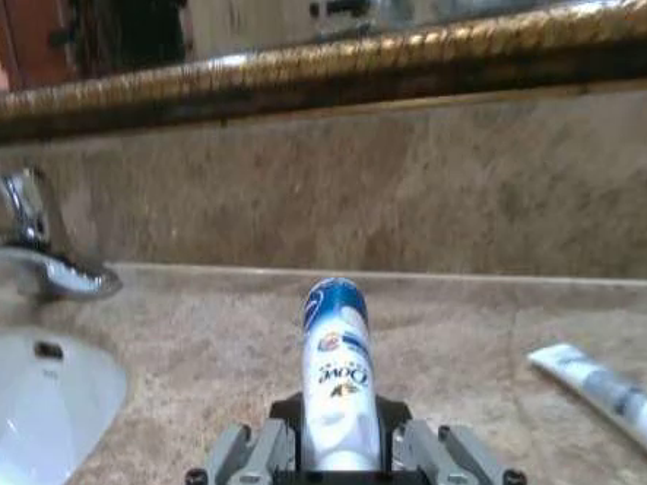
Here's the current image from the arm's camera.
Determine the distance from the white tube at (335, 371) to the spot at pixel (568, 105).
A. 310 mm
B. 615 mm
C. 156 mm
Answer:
A
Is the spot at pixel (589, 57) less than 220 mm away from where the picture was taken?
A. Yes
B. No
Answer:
B
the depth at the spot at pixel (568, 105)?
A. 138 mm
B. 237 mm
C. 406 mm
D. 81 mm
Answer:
C
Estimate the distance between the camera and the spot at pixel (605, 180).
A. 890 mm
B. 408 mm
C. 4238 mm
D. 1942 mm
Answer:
B
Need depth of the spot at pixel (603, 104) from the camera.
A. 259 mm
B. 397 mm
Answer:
B
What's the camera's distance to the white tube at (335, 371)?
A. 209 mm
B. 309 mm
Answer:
A
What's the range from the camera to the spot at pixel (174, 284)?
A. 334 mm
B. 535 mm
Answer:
B
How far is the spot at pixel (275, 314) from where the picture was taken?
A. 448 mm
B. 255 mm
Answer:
A
